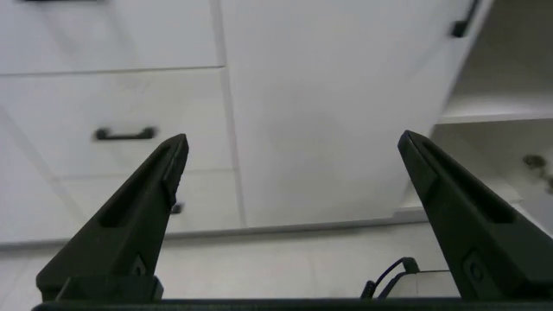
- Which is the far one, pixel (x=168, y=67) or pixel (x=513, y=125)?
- pixel (x=513, y=125)
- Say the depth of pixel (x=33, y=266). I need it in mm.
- around 739 mm
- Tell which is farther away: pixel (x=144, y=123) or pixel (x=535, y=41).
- pixel (x=535, y=41)
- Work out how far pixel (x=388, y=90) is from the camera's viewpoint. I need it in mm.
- around 489 mm
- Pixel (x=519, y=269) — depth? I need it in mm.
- around 67 mm
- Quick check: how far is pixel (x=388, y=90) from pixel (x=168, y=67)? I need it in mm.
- around 367 mm
